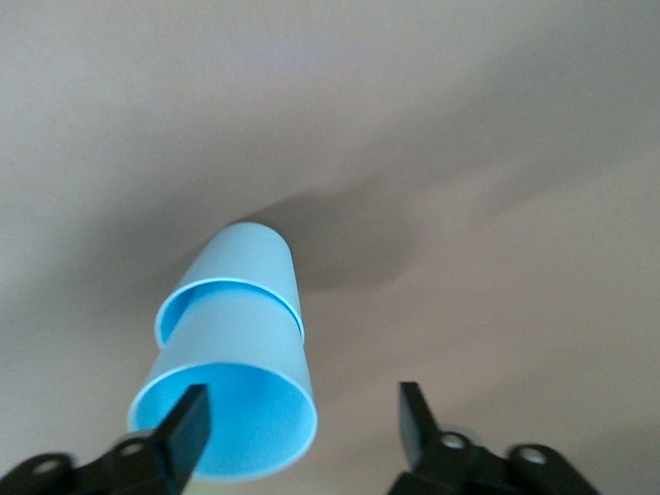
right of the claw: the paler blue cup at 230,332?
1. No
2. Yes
1

